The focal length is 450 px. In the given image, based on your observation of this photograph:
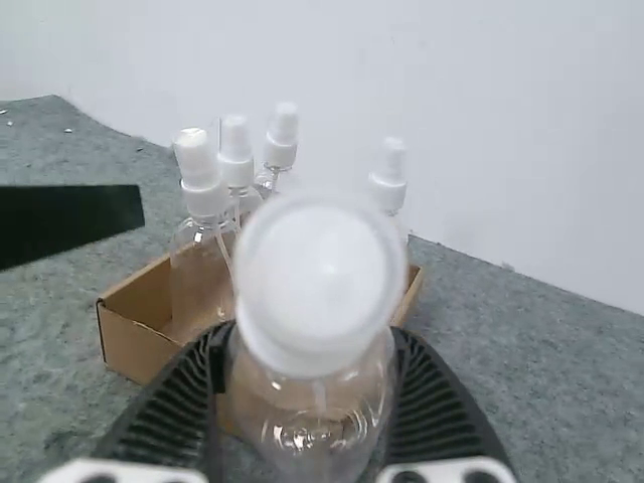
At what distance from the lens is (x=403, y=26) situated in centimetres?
40.3

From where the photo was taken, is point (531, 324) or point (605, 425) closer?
point (605, 425)

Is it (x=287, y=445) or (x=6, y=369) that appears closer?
(x=287, y=445)

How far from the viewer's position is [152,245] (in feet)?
1.29

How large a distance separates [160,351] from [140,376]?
34 millimetres

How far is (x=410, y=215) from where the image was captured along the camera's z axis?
0.48 metres

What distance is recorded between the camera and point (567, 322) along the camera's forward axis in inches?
15.24

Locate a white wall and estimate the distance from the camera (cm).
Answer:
(483, 101), 39.9 cm

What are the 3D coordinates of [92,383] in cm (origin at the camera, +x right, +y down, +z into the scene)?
(-14.0, 8.3, 26.6)

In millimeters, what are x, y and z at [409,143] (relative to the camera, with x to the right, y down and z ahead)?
(76, -97, 444)

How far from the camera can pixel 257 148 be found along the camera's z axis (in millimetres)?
526

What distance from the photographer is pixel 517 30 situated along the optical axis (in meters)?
0.37

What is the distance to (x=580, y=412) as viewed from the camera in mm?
305

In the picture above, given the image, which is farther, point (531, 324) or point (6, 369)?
point (531, 324)

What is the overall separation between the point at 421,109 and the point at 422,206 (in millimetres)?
98

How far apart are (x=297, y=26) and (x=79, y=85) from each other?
1.137ft

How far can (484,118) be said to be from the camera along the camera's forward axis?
40.4cm

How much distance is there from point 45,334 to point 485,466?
0.30 metres
